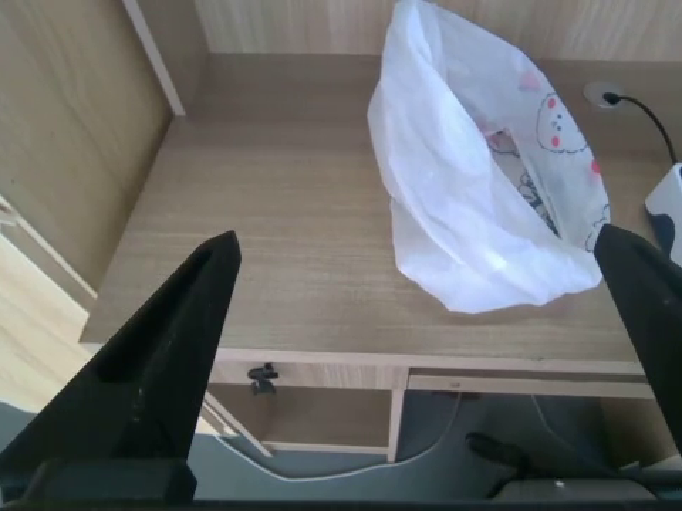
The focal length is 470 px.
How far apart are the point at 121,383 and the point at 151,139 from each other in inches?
23.22

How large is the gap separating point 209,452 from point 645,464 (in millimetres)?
915

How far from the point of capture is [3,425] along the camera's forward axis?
1191 mm

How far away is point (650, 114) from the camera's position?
0.560m

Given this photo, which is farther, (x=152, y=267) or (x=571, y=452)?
(x=571, y=452)

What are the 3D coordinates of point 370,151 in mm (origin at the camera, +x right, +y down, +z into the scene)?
(35, -128, 586)

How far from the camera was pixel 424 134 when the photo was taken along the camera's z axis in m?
0.451

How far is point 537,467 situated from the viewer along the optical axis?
1007mm

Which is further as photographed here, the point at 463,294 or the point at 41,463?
the point at 463,294

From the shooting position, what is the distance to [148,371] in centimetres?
8.4

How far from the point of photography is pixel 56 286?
0.501m

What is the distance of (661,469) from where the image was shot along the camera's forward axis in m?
0.878

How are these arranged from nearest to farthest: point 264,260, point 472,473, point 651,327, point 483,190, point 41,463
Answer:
1. point 41,463
2. point 651,327
3. point 483,190
4. point 264,260
5. point 472,473

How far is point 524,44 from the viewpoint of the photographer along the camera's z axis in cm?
66.2

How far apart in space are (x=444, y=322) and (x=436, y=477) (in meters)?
0.712

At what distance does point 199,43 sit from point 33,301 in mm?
398

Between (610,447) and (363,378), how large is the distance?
2.651ft

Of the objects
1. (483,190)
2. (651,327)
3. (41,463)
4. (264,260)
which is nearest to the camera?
(41,463)

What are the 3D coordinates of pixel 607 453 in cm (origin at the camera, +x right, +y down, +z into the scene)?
(59.3, 44.3, 101.2)

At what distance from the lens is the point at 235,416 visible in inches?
31.20

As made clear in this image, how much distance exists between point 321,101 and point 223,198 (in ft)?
0.663

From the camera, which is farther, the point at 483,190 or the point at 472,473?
the point at 472,473

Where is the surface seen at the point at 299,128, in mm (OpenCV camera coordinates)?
(-55, -162, 615)
